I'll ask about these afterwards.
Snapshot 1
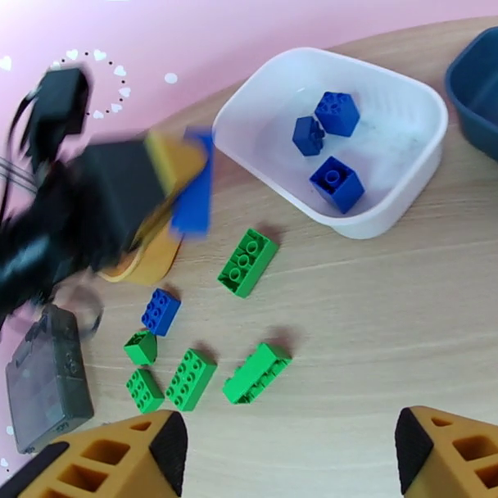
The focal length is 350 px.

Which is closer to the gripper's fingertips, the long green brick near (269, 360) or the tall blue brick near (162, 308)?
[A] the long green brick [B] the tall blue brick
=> A
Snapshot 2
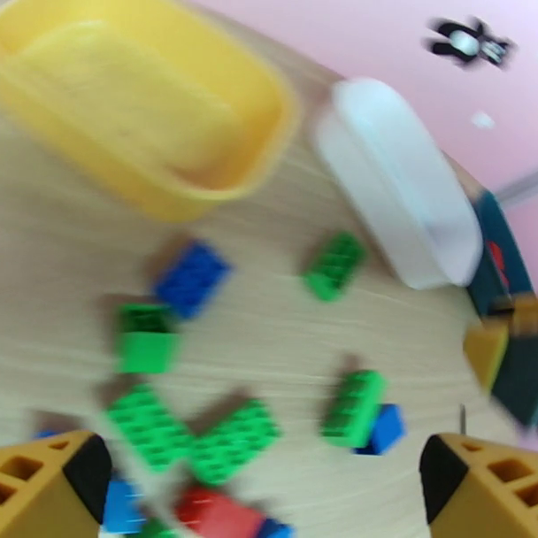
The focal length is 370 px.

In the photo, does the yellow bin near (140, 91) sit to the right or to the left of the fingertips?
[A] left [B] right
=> A
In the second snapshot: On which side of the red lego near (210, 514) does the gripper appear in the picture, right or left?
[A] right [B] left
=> A
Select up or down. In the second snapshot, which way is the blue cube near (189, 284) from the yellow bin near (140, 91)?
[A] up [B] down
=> B
